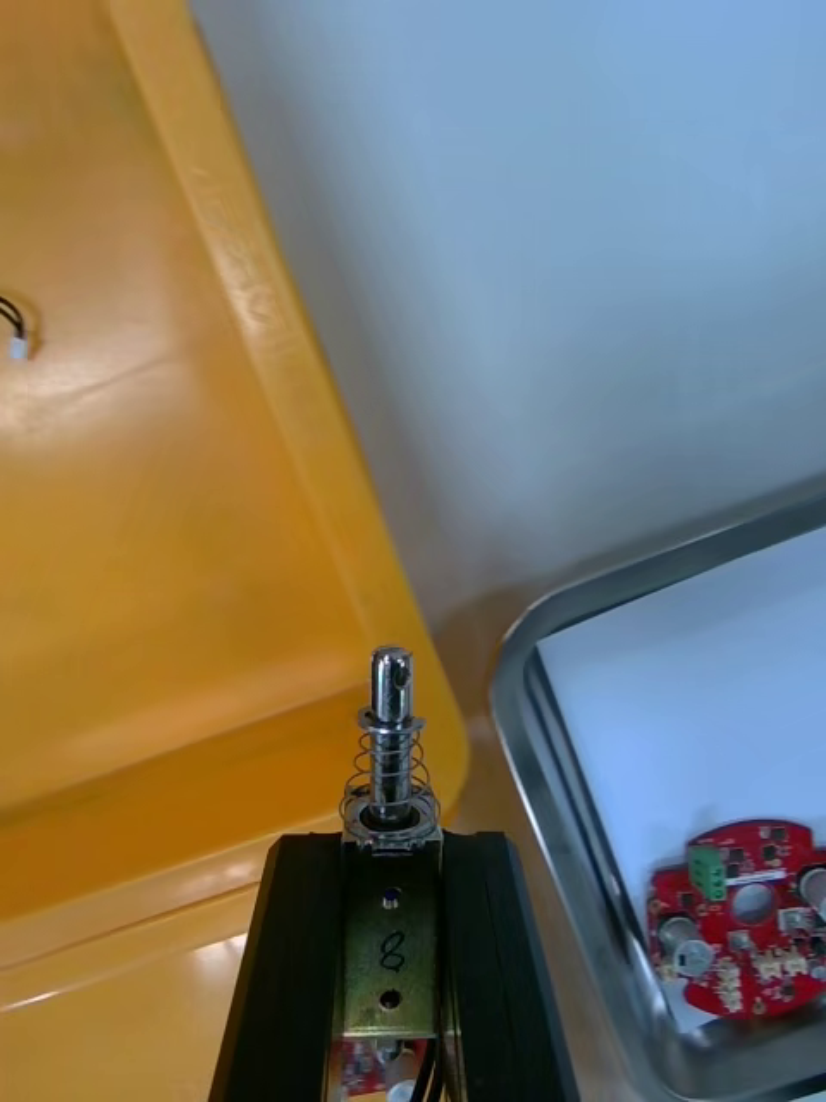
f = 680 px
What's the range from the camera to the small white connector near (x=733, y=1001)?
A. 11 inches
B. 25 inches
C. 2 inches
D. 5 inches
A. 11 inches
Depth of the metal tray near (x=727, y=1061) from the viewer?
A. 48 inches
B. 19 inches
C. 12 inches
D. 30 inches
C. 12 inches
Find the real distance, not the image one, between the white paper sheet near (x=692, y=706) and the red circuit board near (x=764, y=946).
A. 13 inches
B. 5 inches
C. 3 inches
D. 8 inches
B. 5 inches
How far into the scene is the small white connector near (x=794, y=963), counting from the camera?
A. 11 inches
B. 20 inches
A. 11 inches
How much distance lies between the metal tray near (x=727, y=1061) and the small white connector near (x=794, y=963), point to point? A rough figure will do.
2 inches
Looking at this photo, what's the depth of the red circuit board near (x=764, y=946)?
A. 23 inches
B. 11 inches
B. 11 inches
